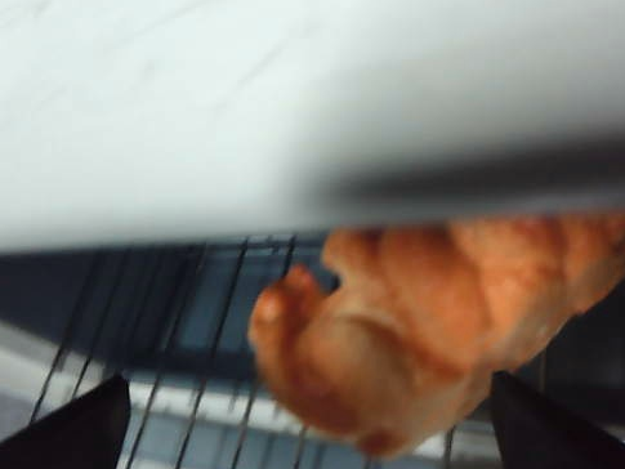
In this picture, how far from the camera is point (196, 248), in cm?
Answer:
About 33.8 cm
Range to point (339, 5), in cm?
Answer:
About 6.2 cm
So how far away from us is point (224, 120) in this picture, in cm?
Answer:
About 6.6 cm
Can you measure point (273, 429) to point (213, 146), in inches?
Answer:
About 9.0 in
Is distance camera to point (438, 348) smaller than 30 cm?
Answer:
Yep
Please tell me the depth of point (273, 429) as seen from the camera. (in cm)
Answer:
About 27.1 cm
